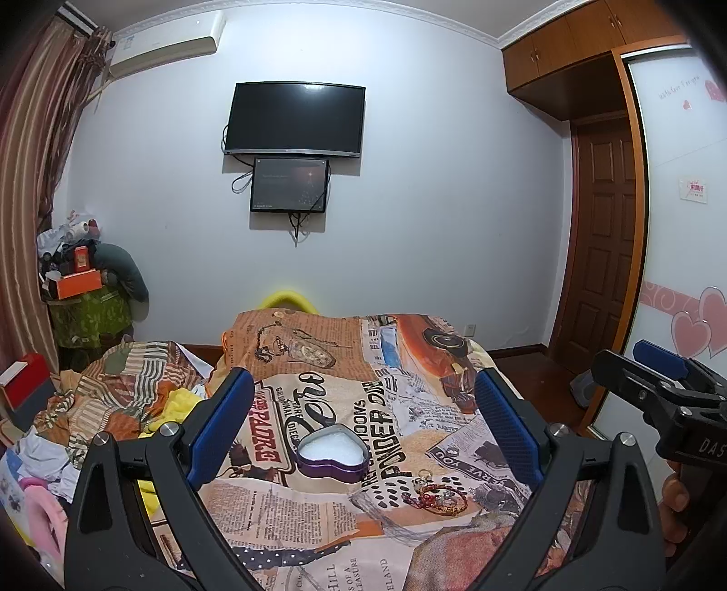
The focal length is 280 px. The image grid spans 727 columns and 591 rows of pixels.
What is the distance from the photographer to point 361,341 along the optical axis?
88.6cm

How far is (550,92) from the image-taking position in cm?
122.1

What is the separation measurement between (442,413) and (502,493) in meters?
0.233

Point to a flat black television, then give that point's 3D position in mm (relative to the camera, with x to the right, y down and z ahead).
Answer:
[296,118], at (-354, -905, 1221)

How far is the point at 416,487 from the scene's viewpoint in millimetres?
281

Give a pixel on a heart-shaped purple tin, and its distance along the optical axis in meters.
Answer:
(332, 452), 0.347 meters

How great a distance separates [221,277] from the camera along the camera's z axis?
141.2cm

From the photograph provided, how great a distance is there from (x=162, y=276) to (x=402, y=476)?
5.347 feet

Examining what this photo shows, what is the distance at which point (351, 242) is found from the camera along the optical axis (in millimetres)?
1526

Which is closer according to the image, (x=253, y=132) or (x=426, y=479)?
(x=426, y=479)

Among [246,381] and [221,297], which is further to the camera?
[221,297]

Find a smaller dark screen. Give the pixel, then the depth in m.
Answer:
(289, 185), 1.307 m

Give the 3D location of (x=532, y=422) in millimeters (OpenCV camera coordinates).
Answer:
(55, 42, 73)

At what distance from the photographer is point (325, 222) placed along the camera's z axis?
4.808ft

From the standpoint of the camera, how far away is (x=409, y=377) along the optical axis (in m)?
0.641

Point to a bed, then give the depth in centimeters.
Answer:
(317, 522), 23.3 centimeters

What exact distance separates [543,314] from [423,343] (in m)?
1.756

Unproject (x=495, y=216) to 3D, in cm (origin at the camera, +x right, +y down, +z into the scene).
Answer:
(88.1, -51.3, 167.3)

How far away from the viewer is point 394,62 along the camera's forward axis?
1276mm

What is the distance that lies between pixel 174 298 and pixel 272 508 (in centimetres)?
153.3

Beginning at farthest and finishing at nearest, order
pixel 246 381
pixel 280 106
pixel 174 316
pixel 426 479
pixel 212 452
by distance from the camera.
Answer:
pixel 174 316, pixel 280 106, pixel 426 479, pixel 246 381, pixel 212 452
